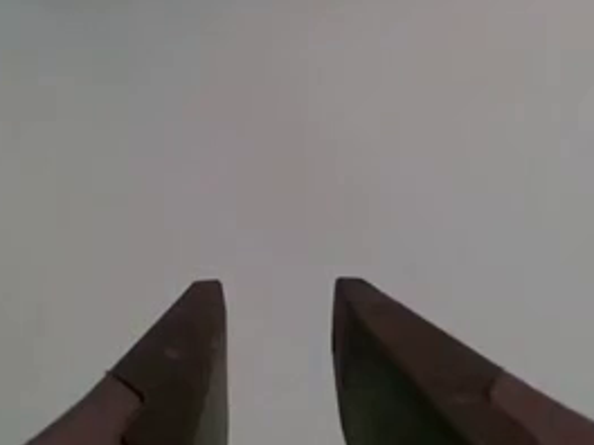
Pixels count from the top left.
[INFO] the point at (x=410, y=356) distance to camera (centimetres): 8.1
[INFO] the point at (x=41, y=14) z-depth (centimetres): 27.1
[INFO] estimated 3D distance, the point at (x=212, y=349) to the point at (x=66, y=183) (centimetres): 19.4
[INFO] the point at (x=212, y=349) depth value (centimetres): 8.4
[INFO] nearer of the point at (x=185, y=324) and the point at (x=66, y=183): point at (x=185, y=324)
